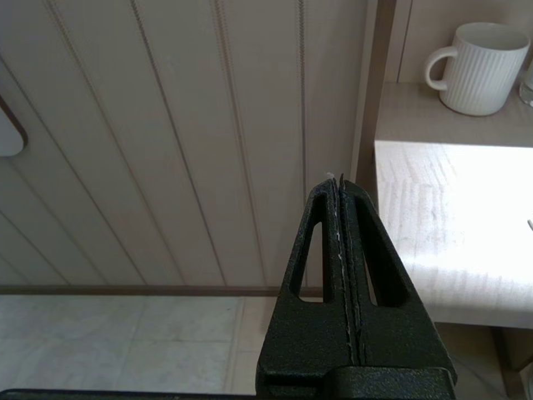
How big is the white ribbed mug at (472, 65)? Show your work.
True size ≈ 12.4 cm
Edge pixels: (453, 109), (491, 23)
Apparent size = √((491 - 453)² + (109 - 23)²) = 94 px
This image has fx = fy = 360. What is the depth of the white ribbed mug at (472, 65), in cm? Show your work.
Distance from the camera = focal length × true size / apparent size = 360 × 12.4 / 94 = 47.5 cm
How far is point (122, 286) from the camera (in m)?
1.10
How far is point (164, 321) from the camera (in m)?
1.05
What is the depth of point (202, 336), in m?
1.02
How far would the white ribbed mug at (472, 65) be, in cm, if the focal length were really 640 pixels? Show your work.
Distance from the camera = focal length × true size / apparent size = 640 × 12.4 / 94 = 84.4 cm
